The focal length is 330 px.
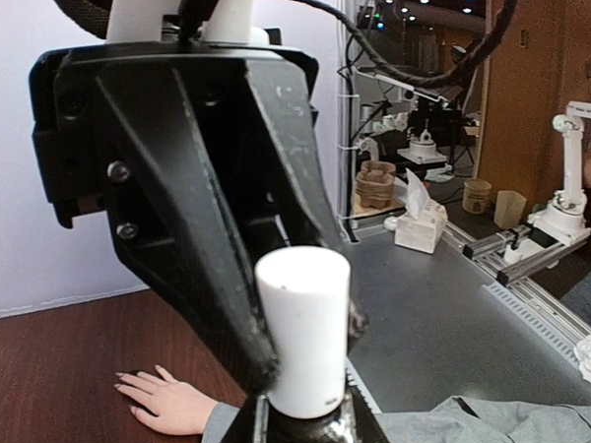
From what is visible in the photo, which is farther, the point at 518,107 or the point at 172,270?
the point at 518,107

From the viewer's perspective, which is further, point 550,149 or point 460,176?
point 460,176

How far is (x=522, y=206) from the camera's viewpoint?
7.382ft

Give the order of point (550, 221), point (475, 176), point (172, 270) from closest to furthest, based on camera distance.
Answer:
point (172, 270), point (550, 221), point (475, 176)

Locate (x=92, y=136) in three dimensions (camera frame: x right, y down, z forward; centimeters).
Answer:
(-5.9, -2.5, 8.1)

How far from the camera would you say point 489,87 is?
2363 mm

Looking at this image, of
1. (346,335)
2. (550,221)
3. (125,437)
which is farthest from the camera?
(550,221)

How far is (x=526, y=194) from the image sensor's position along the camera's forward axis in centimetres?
228.5

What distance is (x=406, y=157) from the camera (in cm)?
126.2

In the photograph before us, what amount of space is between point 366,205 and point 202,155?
88.0 centimetres

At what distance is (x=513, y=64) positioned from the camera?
81.25 inches

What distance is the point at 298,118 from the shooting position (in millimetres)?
83

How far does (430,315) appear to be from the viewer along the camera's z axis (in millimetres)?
539

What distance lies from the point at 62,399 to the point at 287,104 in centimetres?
57.5

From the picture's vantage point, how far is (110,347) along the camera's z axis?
19.64 inches

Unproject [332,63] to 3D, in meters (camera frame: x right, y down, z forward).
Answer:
(0.076, -0.329, 0.635)

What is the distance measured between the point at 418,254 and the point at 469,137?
11.964 ft

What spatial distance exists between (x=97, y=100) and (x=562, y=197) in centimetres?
98.9

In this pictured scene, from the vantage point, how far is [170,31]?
0.300 ft

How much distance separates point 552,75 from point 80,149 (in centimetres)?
282.7

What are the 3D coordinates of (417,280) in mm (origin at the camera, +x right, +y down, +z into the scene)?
(245, 117, 630)

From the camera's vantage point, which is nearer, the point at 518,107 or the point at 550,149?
the point at 550,149

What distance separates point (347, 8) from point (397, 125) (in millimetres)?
734
